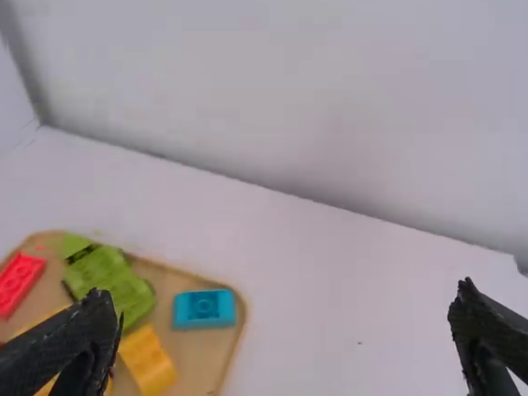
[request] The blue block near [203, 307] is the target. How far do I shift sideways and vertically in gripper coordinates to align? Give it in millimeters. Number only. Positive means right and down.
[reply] -74, 198
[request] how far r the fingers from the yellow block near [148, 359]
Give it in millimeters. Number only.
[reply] 277
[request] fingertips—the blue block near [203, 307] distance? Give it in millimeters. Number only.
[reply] 286
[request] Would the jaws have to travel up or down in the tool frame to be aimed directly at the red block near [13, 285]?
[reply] down
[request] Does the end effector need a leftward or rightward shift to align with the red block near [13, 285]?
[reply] left
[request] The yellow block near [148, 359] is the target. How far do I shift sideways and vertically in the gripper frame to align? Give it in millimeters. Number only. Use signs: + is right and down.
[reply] -115, 208
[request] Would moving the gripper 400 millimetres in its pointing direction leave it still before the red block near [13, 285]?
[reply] no
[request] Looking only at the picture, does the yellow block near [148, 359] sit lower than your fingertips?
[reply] yes
